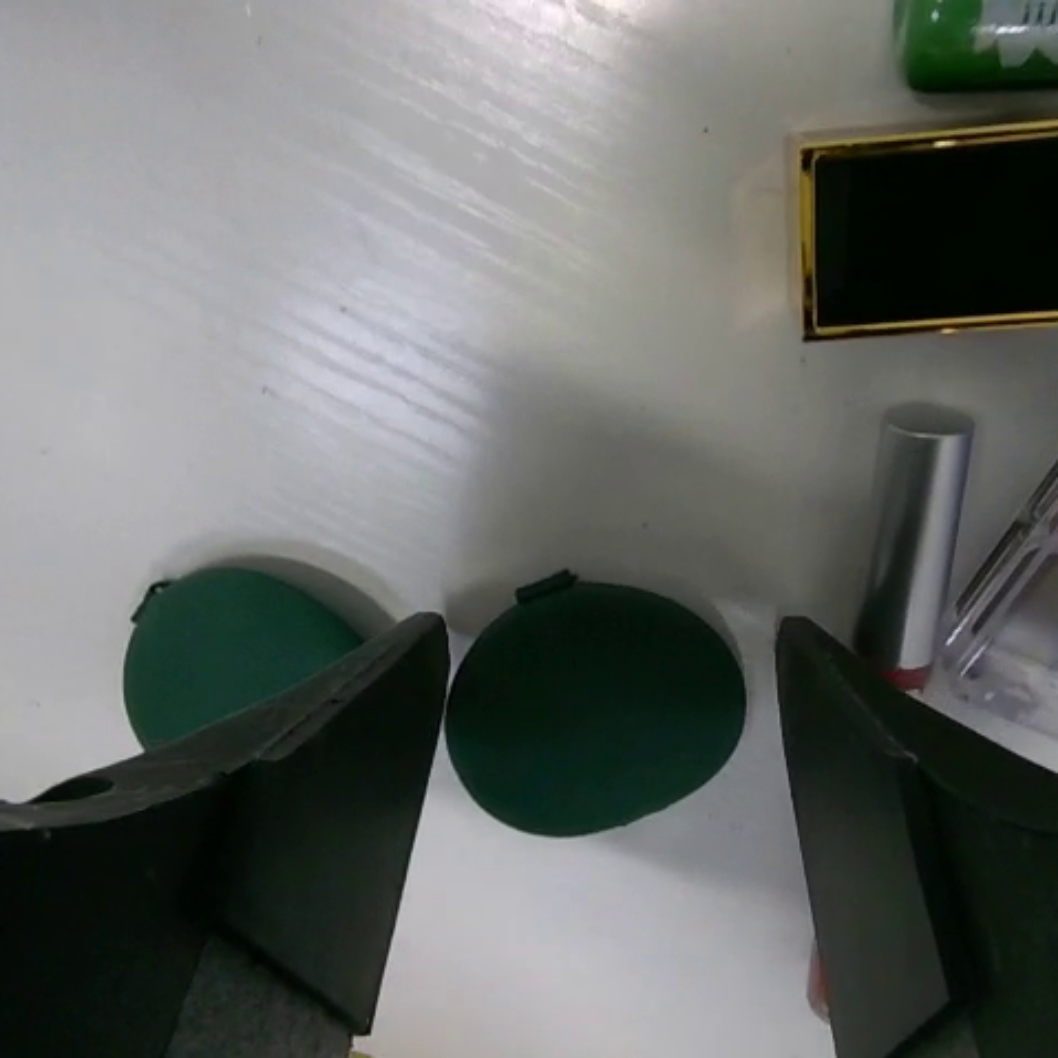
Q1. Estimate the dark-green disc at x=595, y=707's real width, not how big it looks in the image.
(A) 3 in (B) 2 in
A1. B

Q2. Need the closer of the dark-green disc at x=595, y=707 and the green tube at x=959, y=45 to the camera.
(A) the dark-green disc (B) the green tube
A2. B

